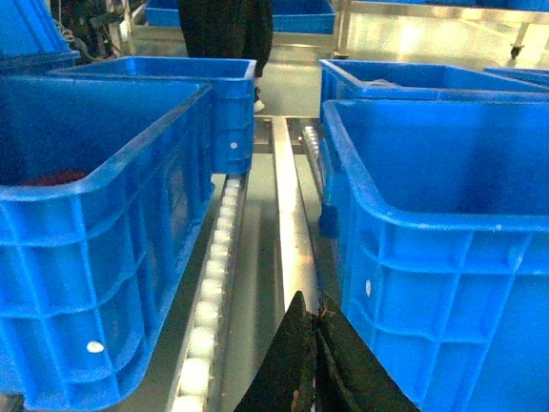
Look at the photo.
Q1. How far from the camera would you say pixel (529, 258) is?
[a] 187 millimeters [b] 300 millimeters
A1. [a] 187 millimeters

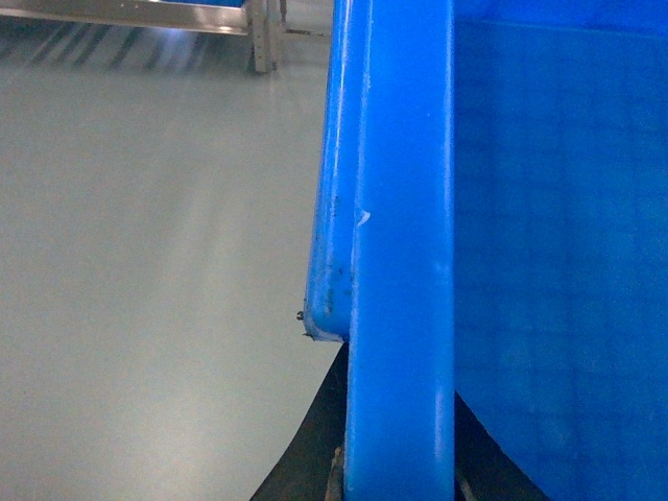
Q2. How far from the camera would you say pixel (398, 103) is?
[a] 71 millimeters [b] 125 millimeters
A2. [a] 71 millimeters

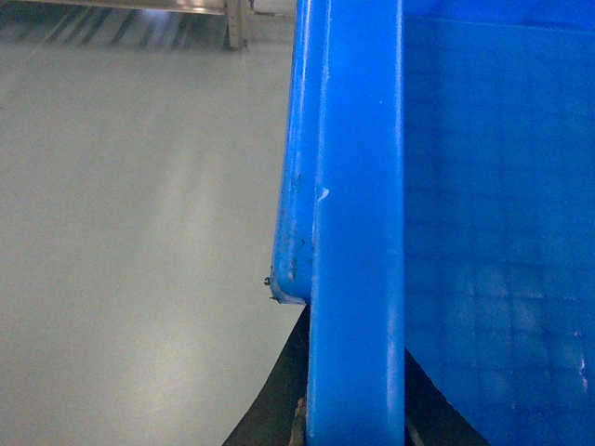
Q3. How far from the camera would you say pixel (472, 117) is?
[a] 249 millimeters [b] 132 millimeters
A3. [a] 249 millimeters

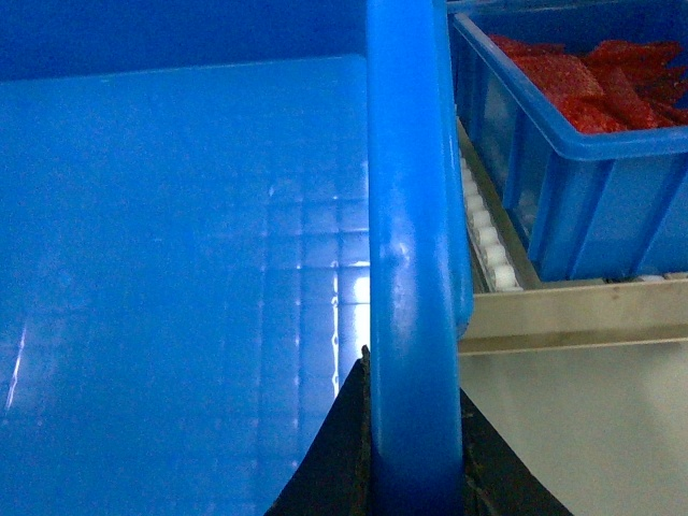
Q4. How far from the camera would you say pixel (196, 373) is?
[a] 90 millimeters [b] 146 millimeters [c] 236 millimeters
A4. [c] 236 millimeters

